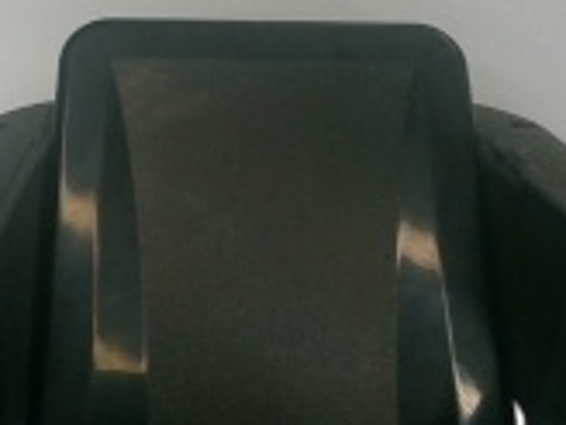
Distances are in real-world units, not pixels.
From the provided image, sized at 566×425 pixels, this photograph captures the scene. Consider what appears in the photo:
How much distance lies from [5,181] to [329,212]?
0.034 meters

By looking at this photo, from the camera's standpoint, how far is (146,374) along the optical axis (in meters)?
0.073

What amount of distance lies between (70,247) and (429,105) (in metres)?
0.044

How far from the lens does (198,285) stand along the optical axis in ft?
0.248

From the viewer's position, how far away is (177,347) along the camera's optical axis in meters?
0.073

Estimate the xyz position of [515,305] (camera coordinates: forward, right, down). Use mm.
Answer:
(84, 24, 10)

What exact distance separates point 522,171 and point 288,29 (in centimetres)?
3.1

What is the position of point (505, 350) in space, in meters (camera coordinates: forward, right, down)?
(0.083, 0.023, 0.014)

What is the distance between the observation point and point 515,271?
8.4 centimetres

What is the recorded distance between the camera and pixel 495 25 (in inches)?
5.19

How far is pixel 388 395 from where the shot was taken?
7.4 centimetres

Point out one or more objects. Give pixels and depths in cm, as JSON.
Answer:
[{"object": "board eraser", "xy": [264, 274], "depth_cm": 7.7}]

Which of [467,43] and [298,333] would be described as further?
[467,43]

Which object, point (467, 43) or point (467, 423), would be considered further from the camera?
point (467, 43)

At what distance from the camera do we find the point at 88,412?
72mm

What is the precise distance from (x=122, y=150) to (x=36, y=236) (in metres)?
0.013

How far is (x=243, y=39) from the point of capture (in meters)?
0.089
